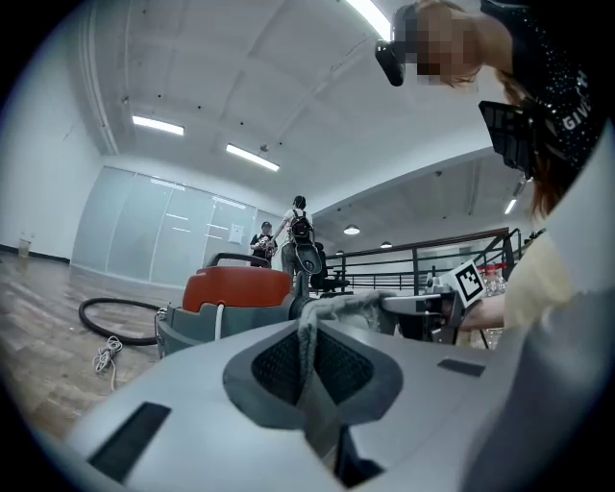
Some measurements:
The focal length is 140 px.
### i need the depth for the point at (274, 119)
2657 mm

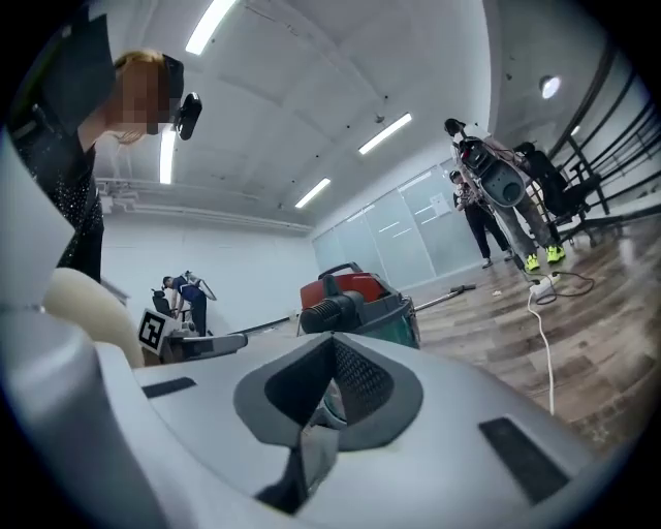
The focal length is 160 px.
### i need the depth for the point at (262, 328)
3611 mm

